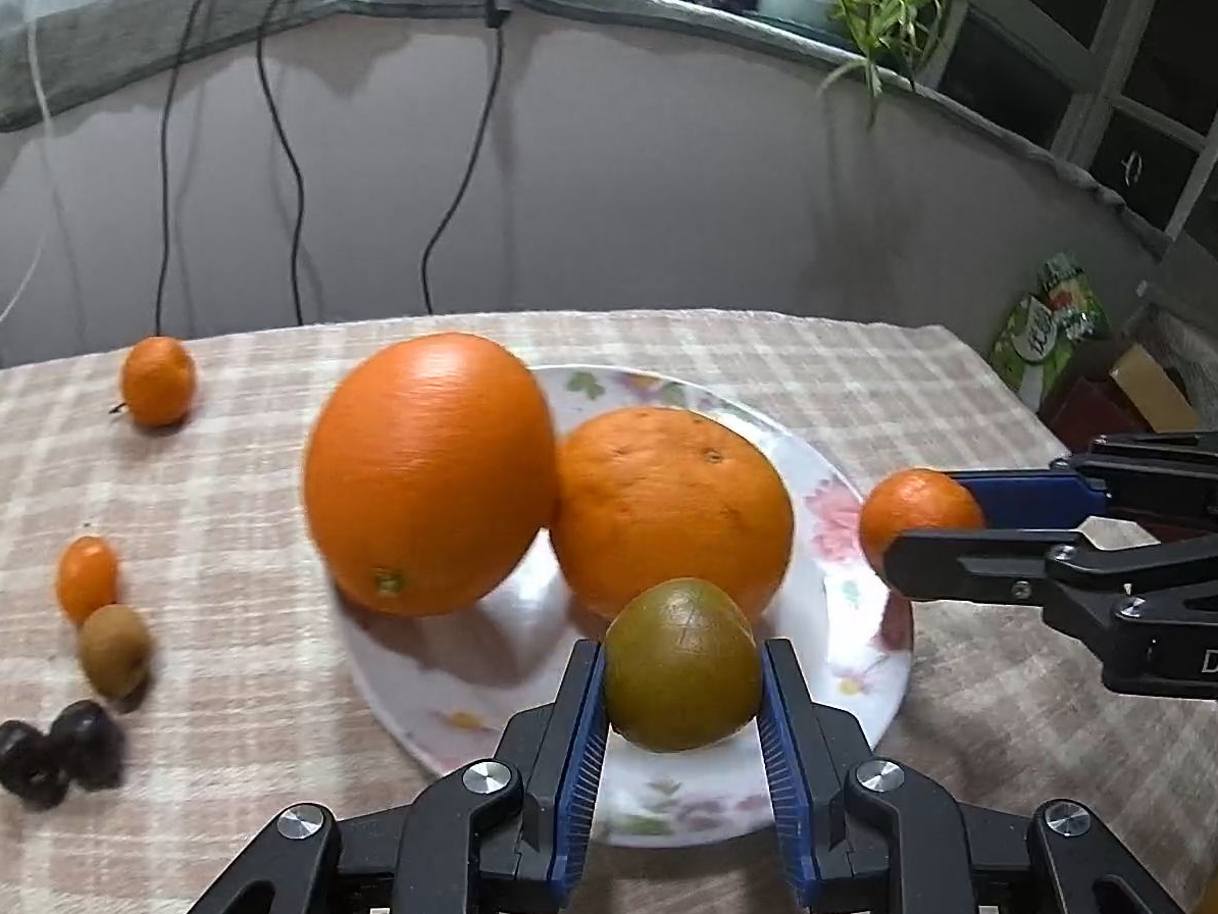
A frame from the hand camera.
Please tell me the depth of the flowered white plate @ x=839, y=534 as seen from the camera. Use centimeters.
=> 21.7 centimeters
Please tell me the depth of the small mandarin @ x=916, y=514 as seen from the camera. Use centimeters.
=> 16.2 centimeters
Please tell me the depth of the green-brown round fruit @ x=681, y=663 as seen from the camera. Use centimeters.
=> 10.4 centimeters
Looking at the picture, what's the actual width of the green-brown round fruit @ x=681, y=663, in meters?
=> 0.027 meters
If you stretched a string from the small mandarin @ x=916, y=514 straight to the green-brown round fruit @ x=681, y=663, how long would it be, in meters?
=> 0.090 meters
